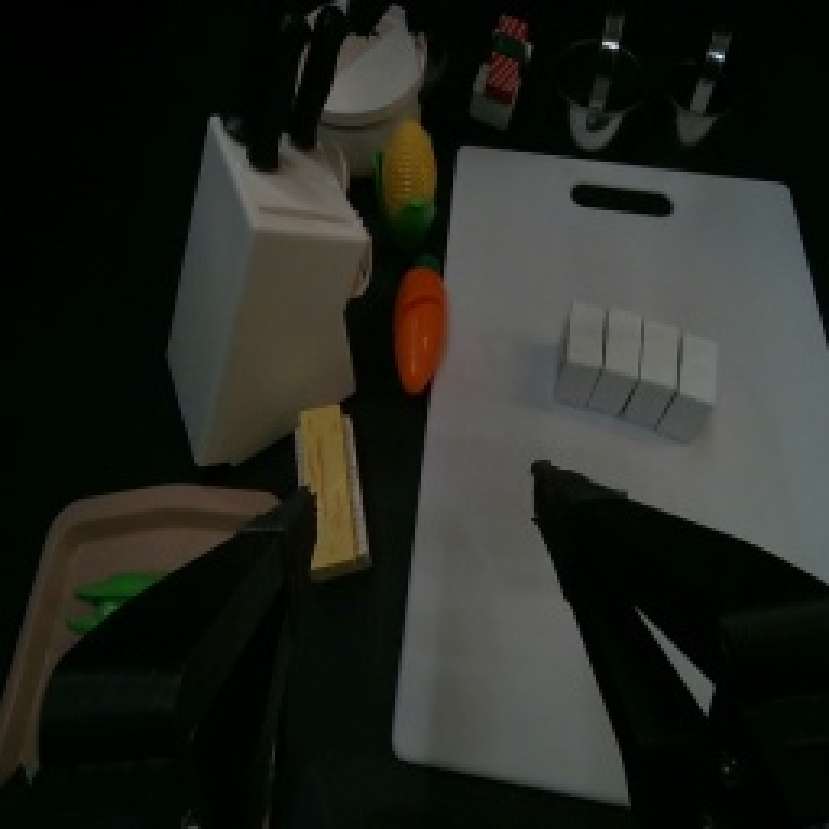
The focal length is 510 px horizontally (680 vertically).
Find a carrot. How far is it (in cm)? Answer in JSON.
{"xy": [422, 318], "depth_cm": 32.8}
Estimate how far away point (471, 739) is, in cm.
26.1
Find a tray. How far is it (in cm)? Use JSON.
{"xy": [82, 552], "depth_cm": 29.8}
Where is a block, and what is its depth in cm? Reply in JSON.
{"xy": [260, 276], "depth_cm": 24.1}
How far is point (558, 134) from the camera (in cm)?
43.5
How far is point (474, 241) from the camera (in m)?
0.388
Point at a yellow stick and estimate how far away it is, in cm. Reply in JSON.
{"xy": [331, 487], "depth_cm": 28.2}
